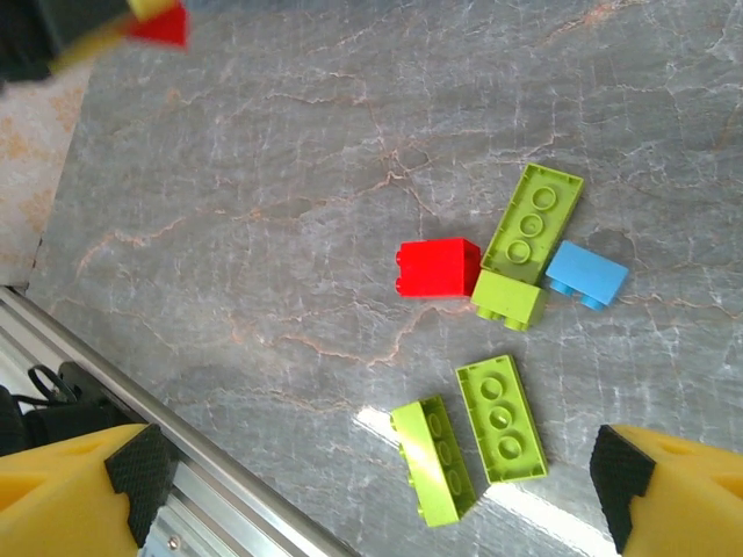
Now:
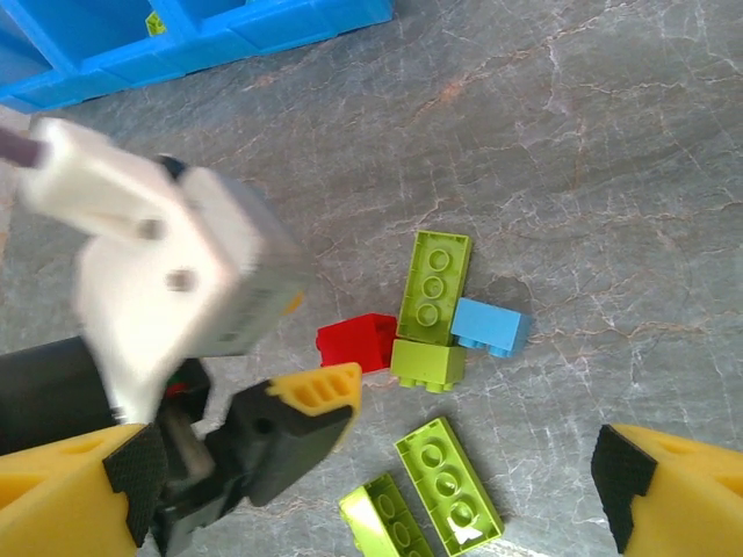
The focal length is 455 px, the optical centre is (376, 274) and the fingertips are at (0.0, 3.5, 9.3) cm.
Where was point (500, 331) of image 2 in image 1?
[602, 282]
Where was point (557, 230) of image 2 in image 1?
[684, 191]
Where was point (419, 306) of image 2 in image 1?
[511, 242]
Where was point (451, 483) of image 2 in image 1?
[503, 418]
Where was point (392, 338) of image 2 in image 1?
[479, 267]
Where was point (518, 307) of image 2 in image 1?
[623, 263]
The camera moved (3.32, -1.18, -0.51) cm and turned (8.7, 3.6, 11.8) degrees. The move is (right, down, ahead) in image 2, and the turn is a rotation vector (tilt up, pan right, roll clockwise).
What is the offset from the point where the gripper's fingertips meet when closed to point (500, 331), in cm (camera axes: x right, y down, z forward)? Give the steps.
Same point in image 1: (602, 282)
Lens distortion: small
Without the rotation = (602, 282) rotated by (-8.7, -3.6, -11.8) degrees = (573, 307)
Disparity in x = 573 - 500 = 73 px
Pixels from centre = 573 - 376 = 197 px
Depth = (focal length * move right - pixels from centre * move ahead) / disparity = (455 * 3.32 - 197 * (-0.51)) / 73 = (1510.6 - (-100.47)) / 73 = 1611.07 / 73 = 22.1 cm
Right of the camera = (x - centre x) * depth / focal length = (500 - 376) * 22.1 / 455 = 6.0 cm
Down from the camera = (y - centre y) * depth / focal length = (331 - 274) * 22.1 / 455 = 2.8 cm
From the fingertips = (right, down, depth) - fingertips = (6.0, 2.8, 22.1) - (0.0, 3.5, 9.3) = (6.0, -0.7, 12.8) cm
Between the fingers? no
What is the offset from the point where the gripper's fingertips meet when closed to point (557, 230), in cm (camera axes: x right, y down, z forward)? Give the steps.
Same point in image 1: (684, 191)
Lens distortion: small
Without the rotation = (684, 191) rotated by (-8.7, -3.6, -11.8) degrees = (622, 208)
Disparity in x = 622 - 557 = 65 px
Pixels from centre = 622 - 376 = 246 px
Depth = (focal length * move right - pixels from centre * move ahead) / disparity = (455 * 3.32 - 246 * (-0.51)) / 65 = (1510.6 - (-125.46)) / 65 = 1636.06 / 65 = 25.2 cm
Right of the camera = (x - centre x) * depth / focal length = (557 - 376) * 25.2 / 455 = 10.0 cm
Down from the camera = (y - centre y) * depth / focal length = (230 - 274) * 25.2 / 455 = -2.4 cm
From the fingertips = (right, down, depth) - fingertips = (10.0, -2.4, 25.2) - (0.0, 3.5, 9.3) = (10.0, -5.9, 15.9) cm
Between the fingers? no
